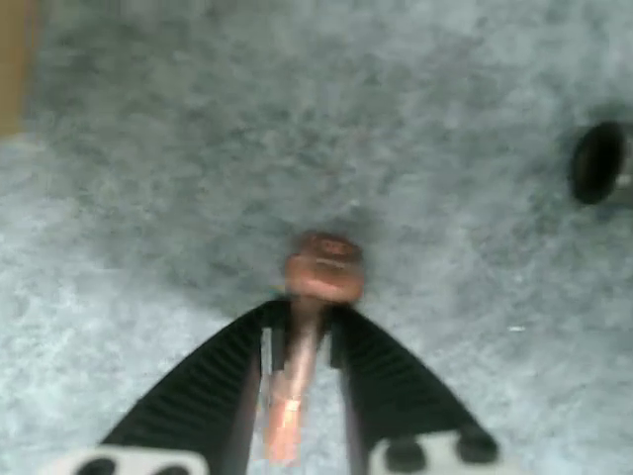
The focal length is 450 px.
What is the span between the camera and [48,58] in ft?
0.329

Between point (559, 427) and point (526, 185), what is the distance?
0.082 m

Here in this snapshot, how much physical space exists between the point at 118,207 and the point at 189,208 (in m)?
0.018

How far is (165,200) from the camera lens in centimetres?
11.3

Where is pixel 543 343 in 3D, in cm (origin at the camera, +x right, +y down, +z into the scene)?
(6.8, 3.2, 13.0)

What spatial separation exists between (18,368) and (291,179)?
0.326ft

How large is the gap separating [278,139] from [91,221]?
0.173ft

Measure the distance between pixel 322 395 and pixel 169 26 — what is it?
108 millimetres

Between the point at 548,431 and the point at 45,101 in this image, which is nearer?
the point at 45,101

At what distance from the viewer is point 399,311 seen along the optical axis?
12.5 centimetres

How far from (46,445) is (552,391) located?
0.160 m

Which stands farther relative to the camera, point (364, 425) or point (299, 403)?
point (299, 403)

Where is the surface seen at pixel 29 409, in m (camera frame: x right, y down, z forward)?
(-0.086, 0.055, 0.139)

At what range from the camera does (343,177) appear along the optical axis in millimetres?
110

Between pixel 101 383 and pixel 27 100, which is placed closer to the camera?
pixel 27 100

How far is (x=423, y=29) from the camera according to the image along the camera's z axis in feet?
0.314

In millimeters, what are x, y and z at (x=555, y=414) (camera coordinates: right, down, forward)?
(77, 56, 139)

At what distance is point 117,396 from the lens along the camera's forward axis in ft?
0.452

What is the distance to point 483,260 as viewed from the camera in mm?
119

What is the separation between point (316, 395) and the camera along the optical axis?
5.39 inches

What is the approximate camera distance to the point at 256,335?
0.366 ft
